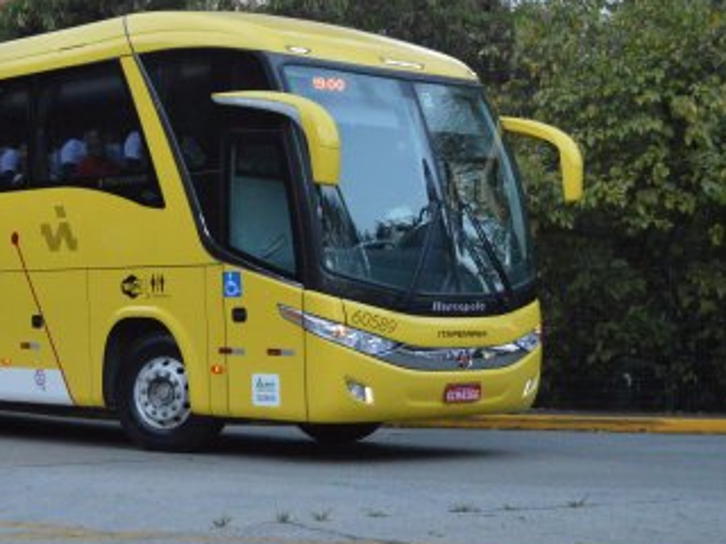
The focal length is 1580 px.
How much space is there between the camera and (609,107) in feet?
58.3

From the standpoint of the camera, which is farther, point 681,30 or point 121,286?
point 681,30

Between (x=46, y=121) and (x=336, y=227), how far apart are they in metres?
3.52

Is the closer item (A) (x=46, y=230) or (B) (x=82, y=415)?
(A) (x=46, y=230)

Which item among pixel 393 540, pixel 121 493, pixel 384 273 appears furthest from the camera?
pixel 384 273

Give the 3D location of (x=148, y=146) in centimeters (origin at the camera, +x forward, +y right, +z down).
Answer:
(1307, -179, -105)

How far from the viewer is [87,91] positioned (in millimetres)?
13728

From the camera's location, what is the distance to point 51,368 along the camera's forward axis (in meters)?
14.2

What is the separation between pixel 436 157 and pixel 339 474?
9.18 feet

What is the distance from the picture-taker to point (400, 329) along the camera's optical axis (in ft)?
39.8

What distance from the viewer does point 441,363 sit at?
12.4 metres

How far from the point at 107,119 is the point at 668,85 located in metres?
7.01

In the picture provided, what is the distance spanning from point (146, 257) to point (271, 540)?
18.0 ft

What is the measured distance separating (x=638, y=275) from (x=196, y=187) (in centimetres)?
743

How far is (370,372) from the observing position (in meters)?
12.0

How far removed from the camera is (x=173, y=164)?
12874 millimetres

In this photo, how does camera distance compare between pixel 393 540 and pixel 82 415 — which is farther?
pixel 82 415

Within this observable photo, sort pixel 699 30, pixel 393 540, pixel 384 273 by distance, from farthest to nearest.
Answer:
pixel 699 30, pixel 384 273, pixel 393 540

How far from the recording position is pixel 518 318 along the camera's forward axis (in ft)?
42.9

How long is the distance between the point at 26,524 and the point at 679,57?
11.0m

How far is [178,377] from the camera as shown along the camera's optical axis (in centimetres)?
1310

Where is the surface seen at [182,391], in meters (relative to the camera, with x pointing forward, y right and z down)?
(13.11, -1.51, 1.00)

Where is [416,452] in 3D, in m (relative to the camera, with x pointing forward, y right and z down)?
(13.96, 0.47, 1.59)
